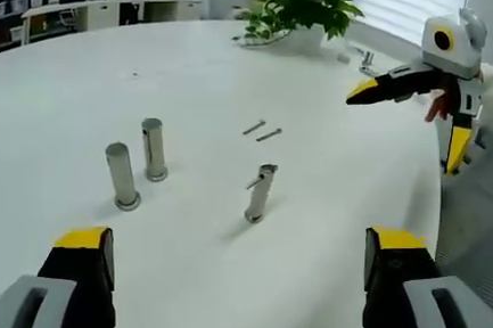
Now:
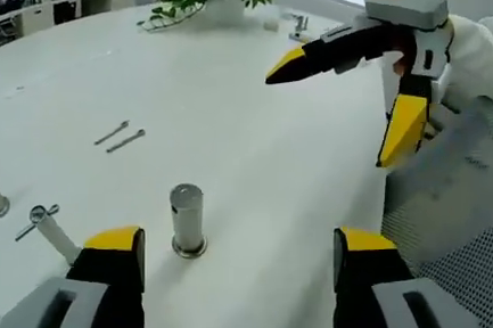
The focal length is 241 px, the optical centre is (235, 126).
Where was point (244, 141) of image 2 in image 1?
[348, 147]
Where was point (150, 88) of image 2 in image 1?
[267, 97]
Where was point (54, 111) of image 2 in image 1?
[184, 100]
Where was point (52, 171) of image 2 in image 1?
[206, 148]
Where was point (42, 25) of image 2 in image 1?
[108, 22]
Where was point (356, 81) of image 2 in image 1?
[414, 115]
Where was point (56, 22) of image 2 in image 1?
[121, 21]
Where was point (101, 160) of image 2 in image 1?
[250, 145]
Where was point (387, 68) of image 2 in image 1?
[433, 107]
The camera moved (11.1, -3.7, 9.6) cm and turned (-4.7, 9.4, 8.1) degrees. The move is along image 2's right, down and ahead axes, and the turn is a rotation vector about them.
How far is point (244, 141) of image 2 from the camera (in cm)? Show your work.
Same point in image 1: (348, 147)
Lens distortion: too large to triangulate
Estimated depth: about 28.4 cm
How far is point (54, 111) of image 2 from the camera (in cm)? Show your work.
Same point in image 1: (184, 100)
Lens distortion: too large to triangulate
Estimated depth: about 28.3 cm
